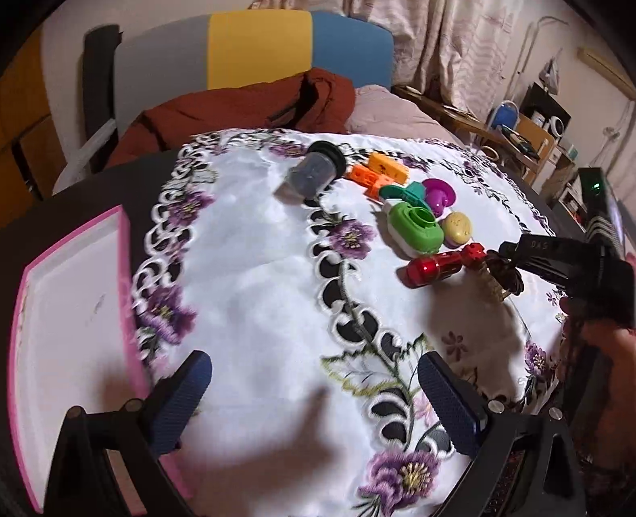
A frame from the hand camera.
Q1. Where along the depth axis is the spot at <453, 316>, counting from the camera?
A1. 21.2 centimeters

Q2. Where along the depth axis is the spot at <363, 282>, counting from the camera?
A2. 22.5 centimeters

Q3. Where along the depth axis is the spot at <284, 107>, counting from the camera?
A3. 62.0 centimeters

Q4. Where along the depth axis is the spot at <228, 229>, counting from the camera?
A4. 24.7 centimeters

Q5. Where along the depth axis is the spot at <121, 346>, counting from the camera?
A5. 15.1 centimeters

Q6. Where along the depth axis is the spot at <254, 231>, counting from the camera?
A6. 25.0 centimeters

